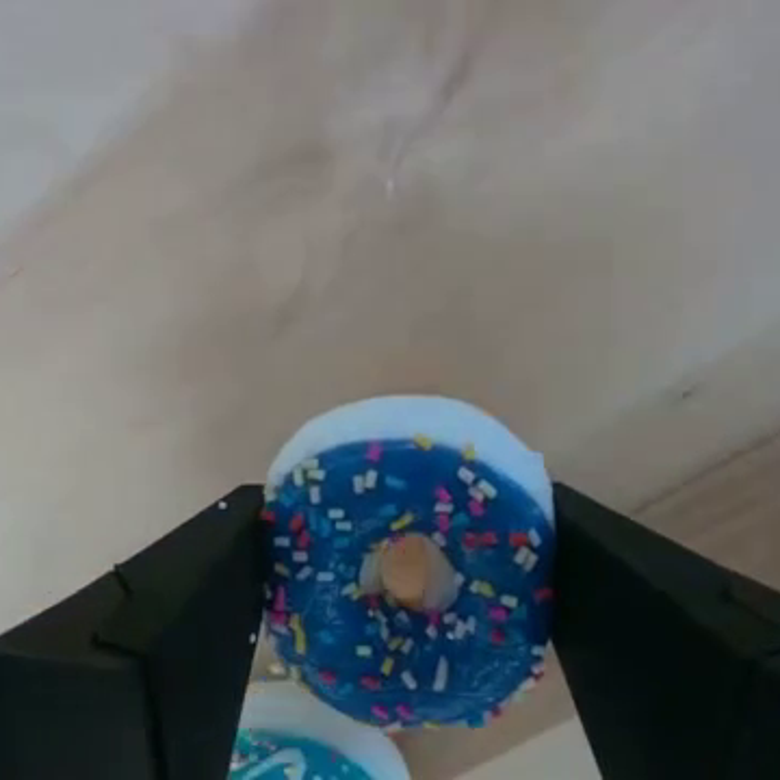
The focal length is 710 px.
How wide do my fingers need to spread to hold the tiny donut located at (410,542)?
3.7 cm
